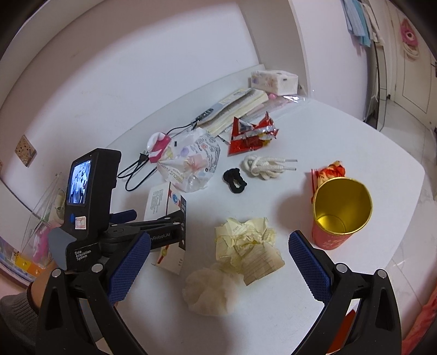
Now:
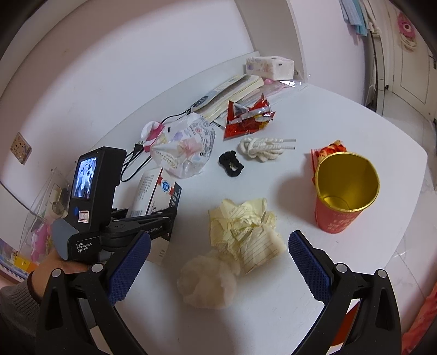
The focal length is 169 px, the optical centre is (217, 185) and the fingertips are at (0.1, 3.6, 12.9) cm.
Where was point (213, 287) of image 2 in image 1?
[217, 297]
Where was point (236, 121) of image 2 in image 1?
[240, 137]
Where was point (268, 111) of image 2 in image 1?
[272, 130]
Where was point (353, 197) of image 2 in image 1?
[349, 217]
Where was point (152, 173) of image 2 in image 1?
[161, 188]
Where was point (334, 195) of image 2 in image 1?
[331, 214]
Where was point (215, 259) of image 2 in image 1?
[219, 272]
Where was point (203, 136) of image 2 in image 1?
[209, 153]
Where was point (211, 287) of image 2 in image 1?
[214, 296]
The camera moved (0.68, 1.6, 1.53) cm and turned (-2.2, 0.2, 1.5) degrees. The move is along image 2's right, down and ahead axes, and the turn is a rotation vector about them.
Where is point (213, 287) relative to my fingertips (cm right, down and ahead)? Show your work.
Match in image 1: (217, 297)
Lens distortion: too large to triangulate
Estimated depth ≈ 15.8 cm
Right of the camera ≈ -0.4 cm
Down from the camera ≈ 11.0 cm
From the fingertips = (right, down, depth) - fingertips = (-0.4, 11.0, 15.8) - (0.1, 3.6, 12.9) = (-0.5, 7.4, 2.9) cm
Between the fingers? no
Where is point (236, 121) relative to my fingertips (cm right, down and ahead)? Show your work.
Match in image 1: (240, 137)
Lens distortion: small
Without the rotation = (240, 137) rotated by (2.2, -0.2, -1.5) degrees = (238, 129)
Shift in y = 129 - 121 = 8 px, too small to triangulate
Estimated depth ≈ 33.3 cm
Right of the camera ≈ 3.9 cm
Down from the camera ≈ -13.4 cm
From the fingertips = (right, down, depth) - fingertips = (3.9, -13.4, 33.3) - (0.1, 3.6, 12.9) = (3.8, -17.0, 20.4) cm
Between the fingers? no
